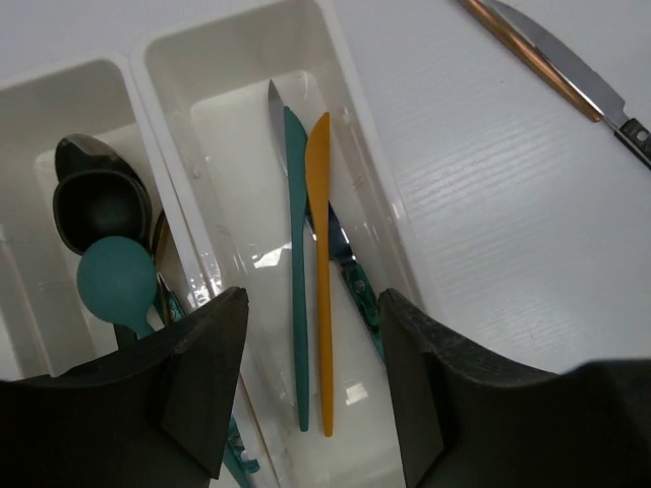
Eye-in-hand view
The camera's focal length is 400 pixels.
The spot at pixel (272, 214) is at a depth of 23.8cm.
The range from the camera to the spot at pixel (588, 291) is 25.0cm.
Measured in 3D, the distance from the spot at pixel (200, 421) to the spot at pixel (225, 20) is 17.3cm.
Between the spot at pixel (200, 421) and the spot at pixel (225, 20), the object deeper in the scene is the spot at pixel (225, 20).
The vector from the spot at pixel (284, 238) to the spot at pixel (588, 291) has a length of 19.4cm.
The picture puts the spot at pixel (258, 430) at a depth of 18.2cm.
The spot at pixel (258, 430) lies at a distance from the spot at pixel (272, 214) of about 11.9cm.
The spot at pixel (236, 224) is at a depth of 23.7cm.
